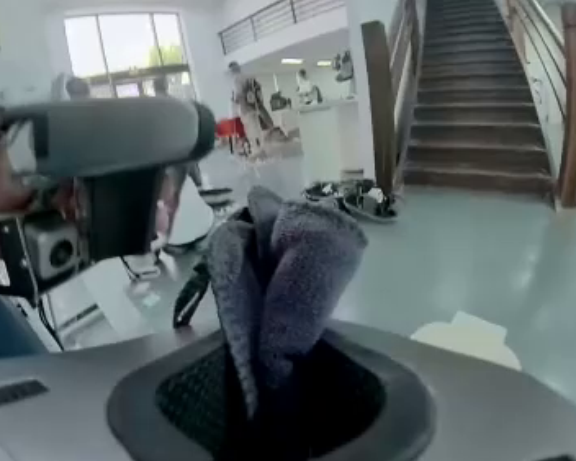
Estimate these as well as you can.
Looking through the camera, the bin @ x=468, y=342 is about 38.0 cm away.
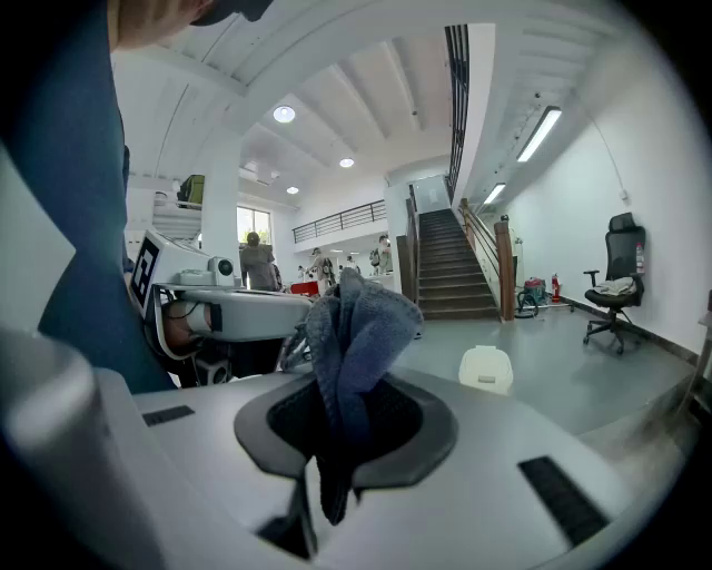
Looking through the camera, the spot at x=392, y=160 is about 577.8 cm away.
